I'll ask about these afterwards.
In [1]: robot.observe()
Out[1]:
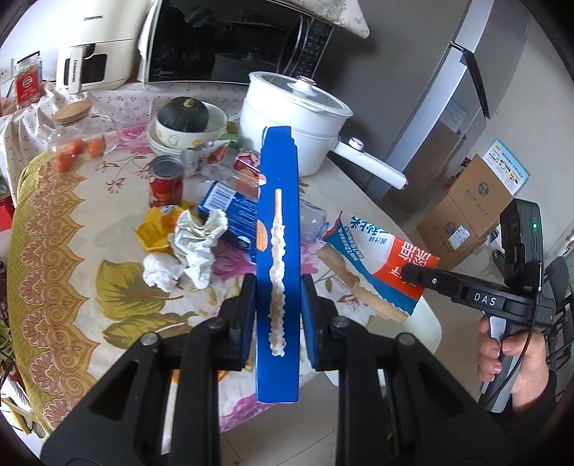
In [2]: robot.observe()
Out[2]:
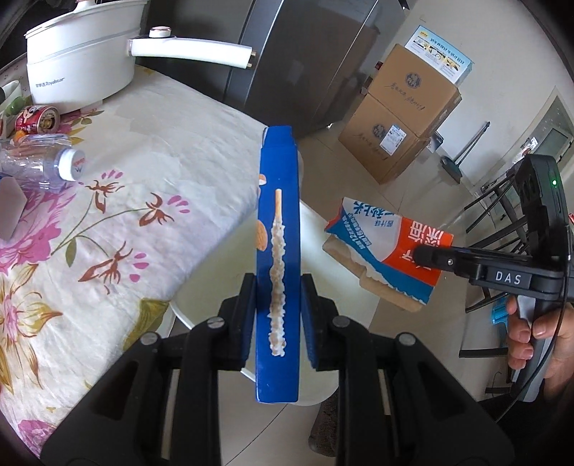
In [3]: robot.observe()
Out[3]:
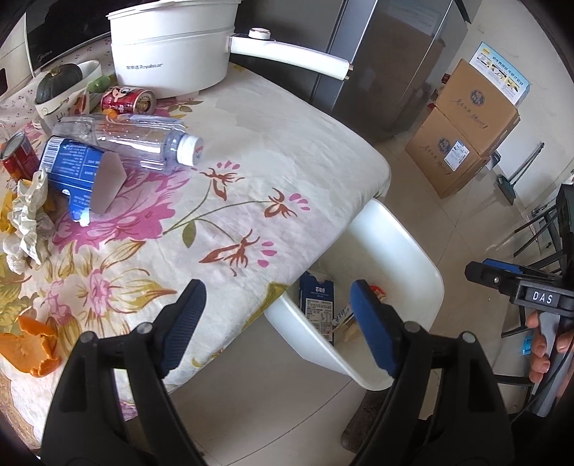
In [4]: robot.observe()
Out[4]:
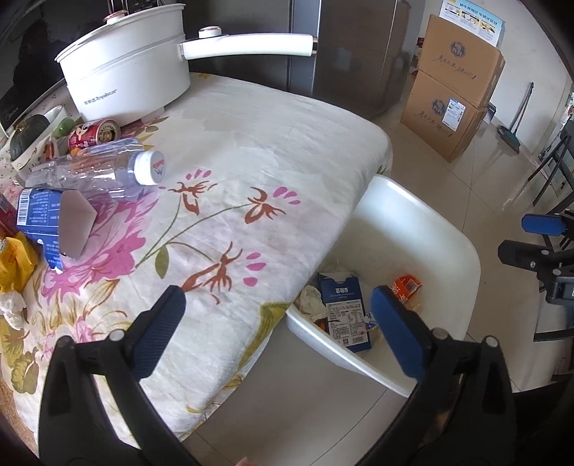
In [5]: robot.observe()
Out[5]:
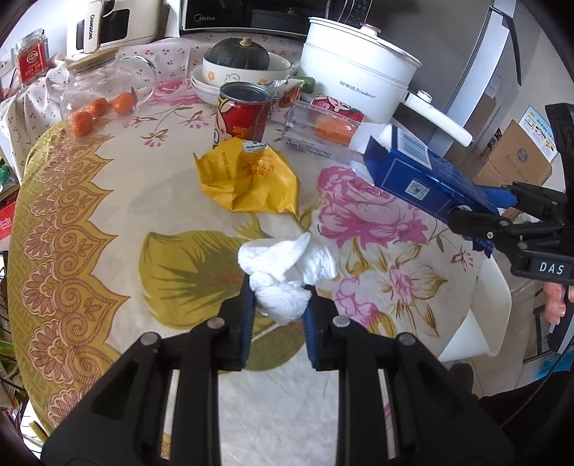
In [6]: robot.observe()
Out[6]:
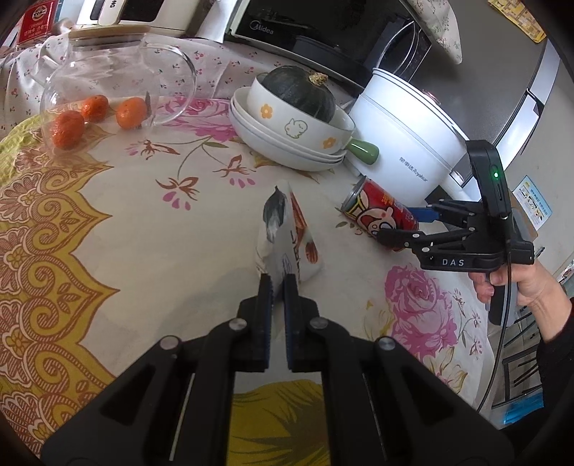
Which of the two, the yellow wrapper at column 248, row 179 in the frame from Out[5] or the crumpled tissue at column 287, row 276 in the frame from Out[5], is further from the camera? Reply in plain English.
Of the yellow wrapper at column 248, row 179 in the frame from Out[5] and the crumpled tissue at column 287, row 276 in the frame from Out[5], the one sitting further away is the yellow wrapper.

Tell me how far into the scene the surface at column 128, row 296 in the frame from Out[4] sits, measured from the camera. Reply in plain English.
From the lens, the surface at column 128, row 296 in the frame from Out[4] is about 0.13 metres away.

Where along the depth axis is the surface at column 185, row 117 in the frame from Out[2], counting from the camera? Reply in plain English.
The distance from the camera to the surface at column 185, row 117 in the frame from Out[2] is 0.27 metres.

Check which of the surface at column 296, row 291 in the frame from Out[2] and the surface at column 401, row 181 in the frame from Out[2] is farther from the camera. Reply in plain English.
Of the surface at column 296, row 291 in the frame from Out[2] and the surface at column 401, row 181 in the frame from Out[2], the one with the larger depth is the surface at column 401, row 181 in the frame from Out[2].

